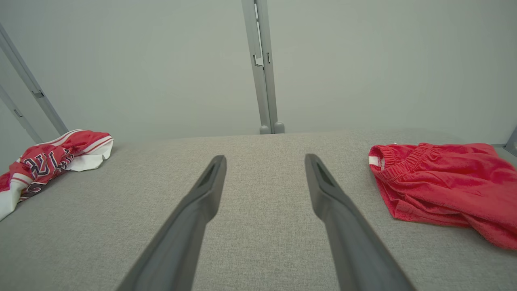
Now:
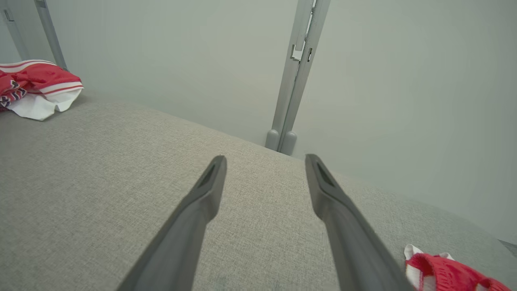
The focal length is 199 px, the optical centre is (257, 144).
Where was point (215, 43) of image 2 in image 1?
[194, 75]
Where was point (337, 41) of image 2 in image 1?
[284, 41]
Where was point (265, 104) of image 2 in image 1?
[250, 107]
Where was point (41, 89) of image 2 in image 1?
[84, 150]
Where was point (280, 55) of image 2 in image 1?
[246, 65]
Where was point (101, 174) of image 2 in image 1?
[159, 179]
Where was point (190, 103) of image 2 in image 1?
[189, 129]
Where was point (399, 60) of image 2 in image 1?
[334, 37]
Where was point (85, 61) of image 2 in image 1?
[89, 128]
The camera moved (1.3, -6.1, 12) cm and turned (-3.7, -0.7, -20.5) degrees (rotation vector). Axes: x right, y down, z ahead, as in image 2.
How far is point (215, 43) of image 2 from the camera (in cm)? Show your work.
Same point in image 1: (194, 75)
Lens distortion: small
With the camera's turn undone = (194, 75) rotated by (3.7, 0.7, 20.5) degrees = (226, 43)
Shift in x = 226 − 215 = 11 px
Pixels from centre = 226 − 257 = -31 px
Depth = (focal length × move right − pixels from centre × move ahead) ÷ shift = (199 × 1.3 − (-31) × 12) ÷ 11 = (258.7 − (-372)) ÷ 11 = 630.7 ÷ 11 = 57.3 cm
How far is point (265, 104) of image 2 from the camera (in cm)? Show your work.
Same point in image 1: (250, 107)
Lens distortion: small
With the camera's turn undone = (250, 107) rotated by (3.7, 0.7, 20.5) degrees = (268, 94)
Shift in y = 94 − 104 = -10 px
Pixels from centre = 94 − 144 = -50 px
Depth = (focal length × move down − pixels from centre × move ahead) ÷ shift = (199 × (-6.1) − (-50) × 12) ÷ (-10) = (-1213.9 − (-600)) ÷ (-10) = -613.9 ÷ (-10) = 61.4 cm
